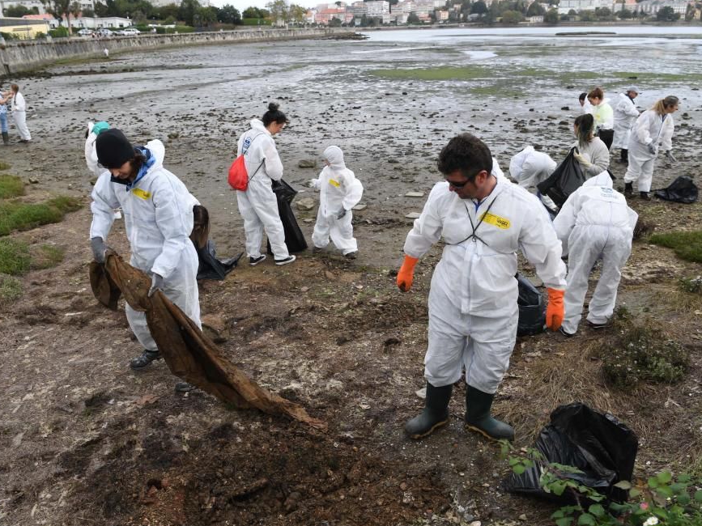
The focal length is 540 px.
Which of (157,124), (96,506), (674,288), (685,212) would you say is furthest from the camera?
(157,124)

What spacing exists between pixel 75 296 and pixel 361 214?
411 cm

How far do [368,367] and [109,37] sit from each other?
205 ft

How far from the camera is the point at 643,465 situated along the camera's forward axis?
3.17 meters

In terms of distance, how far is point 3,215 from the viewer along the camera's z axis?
313 inches

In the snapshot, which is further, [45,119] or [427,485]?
[45,119]

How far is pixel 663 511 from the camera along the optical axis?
2144mm

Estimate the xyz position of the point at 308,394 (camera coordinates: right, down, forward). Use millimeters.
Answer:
(-320, 984, 4052)

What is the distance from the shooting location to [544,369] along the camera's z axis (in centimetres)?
420

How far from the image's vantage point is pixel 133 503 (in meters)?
3.07

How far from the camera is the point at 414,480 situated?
3190mm

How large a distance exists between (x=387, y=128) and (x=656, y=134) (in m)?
7.34

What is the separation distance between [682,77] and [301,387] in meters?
27.3

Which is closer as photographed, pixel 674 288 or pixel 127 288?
pixel 127 288

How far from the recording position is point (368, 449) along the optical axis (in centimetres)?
348

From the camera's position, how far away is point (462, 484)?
315 centimetres

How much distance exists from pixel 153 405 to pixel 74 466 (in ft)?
2.23

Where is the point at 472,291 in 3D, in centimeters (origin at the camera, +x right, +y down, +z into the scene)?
(68, 16, 302)

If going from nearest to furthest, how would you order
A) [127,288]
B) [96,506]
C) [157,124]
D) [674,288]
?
1. [96,506]
2. [127,288]
3. [674,288]
4. [157,124]

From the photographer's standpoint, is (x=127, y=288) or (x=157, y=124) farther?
(x=157, y=124)

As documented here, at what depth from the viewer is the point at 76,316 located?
17.6 feet

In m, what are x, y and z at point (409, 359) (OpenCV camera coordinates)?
(0.48, 0.80, 4.48)

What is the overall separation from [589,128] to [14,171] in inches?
432
